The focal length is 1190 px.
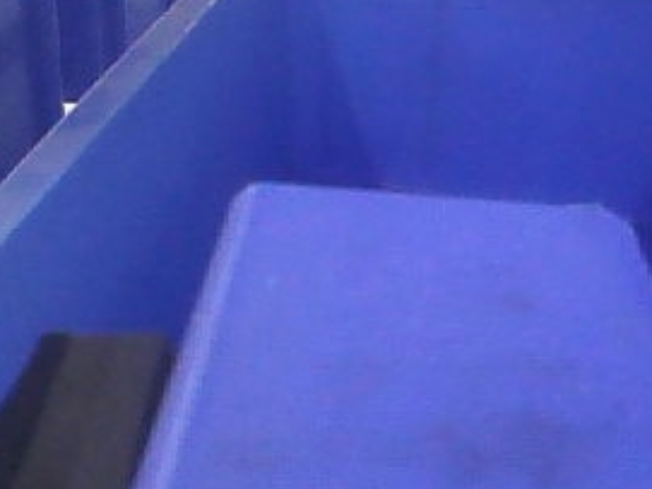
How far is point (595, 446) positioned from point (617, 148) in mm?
607

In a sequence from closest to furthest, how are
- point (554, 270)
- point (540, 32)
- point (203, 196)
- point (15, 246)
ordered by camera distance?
point (554, 270) < point (15, 246) < point (203, 196) < point (540, 32)

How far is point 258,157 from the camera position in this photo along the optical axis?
66.0cm

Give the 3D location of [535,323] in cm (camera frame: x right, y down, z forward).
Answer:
(1.7, 0.7, 9.8)

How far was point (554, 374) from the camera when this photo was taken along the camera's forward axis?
92 mm

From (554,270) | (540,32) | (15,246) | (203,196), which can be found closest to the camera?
(554,270)

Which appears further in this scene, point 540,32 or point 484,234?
point 540,32

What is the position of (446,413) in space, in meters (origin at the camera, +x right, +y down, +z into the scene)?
(0.009, 0.012, 0.088)

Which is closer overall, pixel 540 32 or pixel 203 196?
pixel 203 196

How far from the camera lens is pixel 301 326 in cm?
9.7

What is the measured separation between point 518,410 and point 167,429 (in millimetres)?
25

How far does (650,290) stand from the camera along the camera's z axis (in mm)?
107

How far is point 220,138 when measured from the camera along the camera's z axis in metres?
0.596

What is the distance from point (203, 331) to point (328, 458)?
0.019 metres

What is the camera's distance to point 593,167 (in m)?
0.681

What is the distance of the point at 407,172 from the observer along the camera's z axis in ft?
2.345

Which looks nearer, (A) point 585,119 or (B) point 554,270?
(B) point 554,270

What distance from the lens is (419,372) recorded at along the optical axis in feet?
0.302

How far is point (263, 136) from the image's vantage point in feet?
2.181

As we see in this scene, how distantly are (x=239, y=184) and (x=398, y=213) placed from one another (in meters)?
0.526

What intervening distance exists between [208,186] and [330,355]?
0.500m

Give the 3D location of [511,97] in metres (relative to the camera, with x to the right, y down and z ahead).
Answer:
(0.106, -0.083, 0.673)
